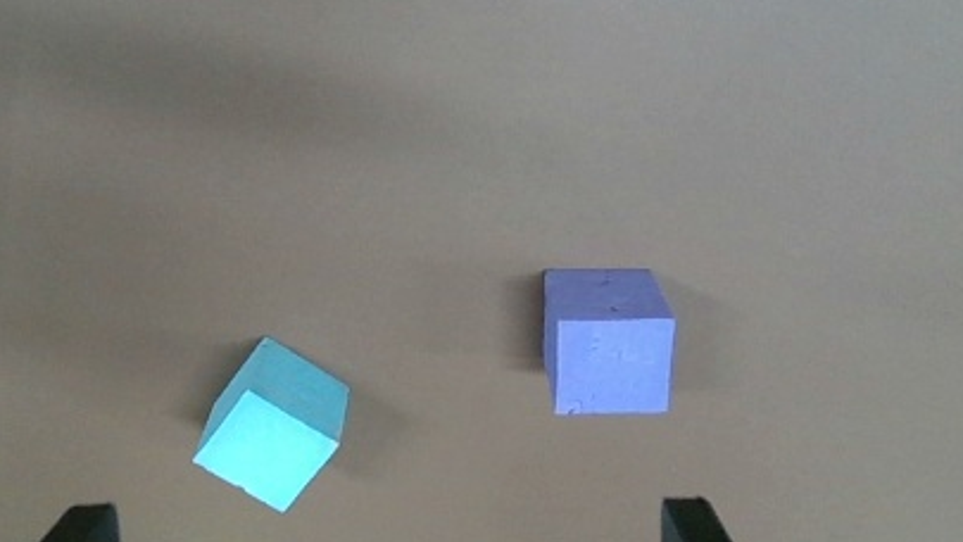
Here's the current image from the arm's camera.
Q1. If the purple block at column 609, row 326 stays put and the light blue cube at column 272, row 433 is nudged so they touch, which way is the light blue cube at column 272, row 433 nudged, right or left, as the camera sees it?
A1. right

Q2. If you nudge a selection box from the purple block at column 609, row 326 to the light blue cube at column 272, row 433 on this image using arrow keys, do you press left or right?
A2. left

